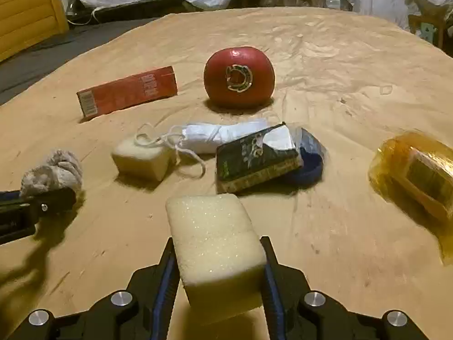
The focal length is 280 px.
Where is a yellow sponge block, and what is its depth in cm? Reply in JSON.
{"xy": [216, 251], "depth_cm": 9.8}
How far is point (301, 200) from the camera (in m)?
0.19
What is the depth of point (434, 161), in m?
0.14
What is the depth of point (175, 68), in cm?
47.7
